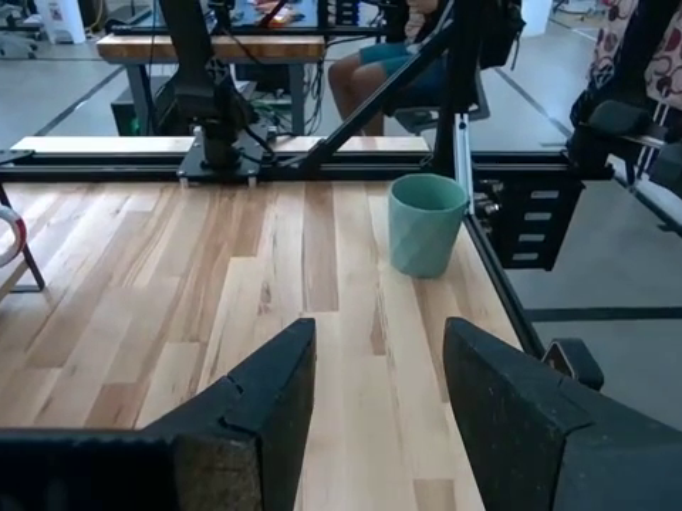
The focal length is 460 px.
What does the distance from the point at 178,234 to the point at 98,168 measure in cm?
24.0

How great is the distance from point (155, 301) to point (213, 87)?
307 mm

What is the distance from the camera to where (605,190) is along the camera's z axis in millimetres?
2618

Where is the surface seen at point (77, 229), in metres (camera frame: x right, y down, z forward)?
(-0.361, -0.036, 0.629)

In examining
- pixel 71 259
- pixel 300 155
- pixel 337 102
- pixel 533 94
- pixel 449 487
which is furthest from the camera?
pixel 533 94

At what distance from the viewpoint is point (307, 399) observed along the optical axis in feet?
0.31

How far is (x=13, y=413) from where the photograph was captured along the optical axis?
15.47 inches

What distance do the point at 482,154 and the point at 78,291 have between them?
0.65 m

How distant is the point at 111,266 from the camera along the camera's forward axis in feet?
1.85

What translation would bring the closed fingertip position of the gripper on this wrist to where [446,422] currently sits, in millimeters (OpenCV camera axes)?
(81, 124, 286)

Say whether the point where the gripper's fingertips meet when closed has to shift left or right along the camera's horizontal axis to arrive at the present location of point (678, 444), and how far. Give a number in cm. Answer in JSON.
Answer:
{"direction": "right", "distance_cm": 2.1}

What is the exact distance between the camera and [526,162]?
781 millimetres

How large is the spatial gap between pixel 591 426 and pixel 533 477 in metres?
0.01

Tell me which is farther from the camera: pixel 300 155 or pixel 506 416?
pixel 300 155

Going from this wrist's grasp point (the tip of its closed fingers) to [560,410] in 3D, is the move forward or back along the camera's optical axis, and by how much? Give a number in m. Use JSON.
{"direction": "back", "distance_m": 0.046}

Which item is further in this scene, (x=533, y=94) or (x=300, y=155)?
(x=533, y=94)

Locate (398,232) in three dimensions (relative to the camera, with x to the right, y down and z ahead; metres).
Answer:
(0.066, -0.027, 0.528)

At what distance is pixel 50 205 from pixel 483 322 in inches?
24.86

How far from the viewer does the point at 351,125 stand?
70.3cm

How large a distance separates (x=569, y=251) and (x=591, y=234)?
239 millimetres

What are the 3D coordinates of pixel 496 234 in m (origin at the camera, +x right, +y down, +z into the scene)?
(0.276, -0.036, 0.814)

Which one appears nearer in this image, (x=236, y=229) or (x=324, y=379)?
(x=324, y=379)

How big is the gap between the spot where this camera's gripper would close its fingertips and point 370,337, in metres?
0.37

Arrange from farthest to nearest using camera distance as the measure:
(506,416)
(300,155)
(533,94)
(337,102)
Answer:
(533,94) → (337,102) → (300,155) → (506,416)

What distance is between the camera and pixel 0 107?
3671 mm

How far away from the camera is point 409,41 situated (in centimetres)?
205.4

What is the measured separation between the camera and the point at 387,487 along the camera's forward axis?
34.8 cm
